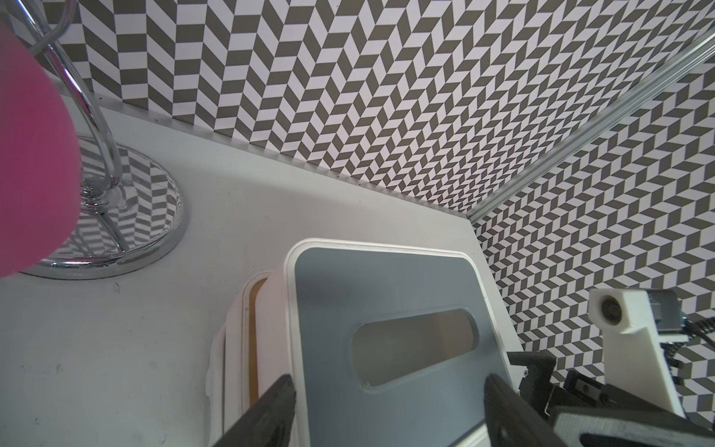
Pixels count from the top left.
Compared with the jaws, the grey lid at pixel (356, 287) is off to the left.
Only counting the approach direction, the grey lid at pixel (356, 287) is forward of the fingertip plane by 65 mm.
